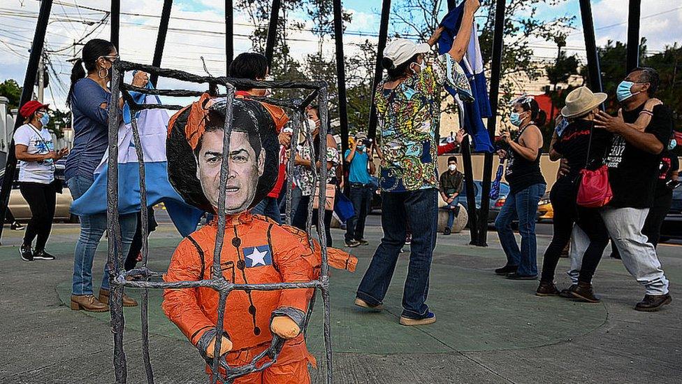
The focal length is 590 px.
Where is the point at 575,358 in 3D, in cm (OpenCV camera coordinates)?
(131, 93, 330)

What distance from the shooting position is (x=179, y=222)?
4.19 m

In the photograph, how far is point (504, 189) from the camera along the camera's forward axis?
14.6 metres

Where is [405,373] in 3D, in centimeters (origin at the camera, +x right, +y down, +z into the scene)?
(32, 91, 296)

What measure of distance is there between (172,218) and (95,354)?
1263mm

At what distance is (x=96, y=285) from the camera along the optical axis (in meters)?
5.08

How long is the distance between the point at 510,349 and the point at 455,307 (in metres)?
1.09

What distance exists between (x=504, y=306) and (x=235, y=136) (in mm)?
3276

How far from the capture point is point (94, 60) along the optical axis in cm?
409

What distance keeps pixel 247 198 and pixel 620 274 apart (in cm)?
556

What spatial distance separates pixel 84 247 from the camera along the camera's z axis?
404 cm

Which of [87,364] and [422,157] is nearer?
[87,364]

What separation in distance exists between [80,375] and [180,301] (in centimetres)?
129

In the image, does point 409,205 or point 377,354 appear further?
point 409,205

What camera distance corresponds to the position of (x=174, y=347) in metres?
3.24

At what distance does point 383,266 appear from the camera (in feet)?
13.4

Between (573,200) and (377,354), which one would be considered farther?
(573,200)

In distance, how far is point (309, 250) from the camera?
2.09 m

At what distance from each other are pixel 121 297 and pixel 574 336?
9.71ft

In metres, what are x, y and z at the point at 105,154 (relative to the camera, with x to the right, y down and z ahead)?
(-1.61, -0.26, 4.02)

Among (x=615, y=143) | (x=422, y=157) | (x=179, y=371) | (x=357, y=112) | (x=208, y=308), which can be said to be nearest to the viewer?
(x=208, y=308)

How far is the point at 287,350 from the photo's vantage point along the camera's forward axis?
2.05m

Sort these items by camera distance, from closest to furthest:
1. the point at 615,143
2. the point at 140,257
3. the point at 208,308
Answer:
the point at 208,308, the point at 615,143, the point at 140,257
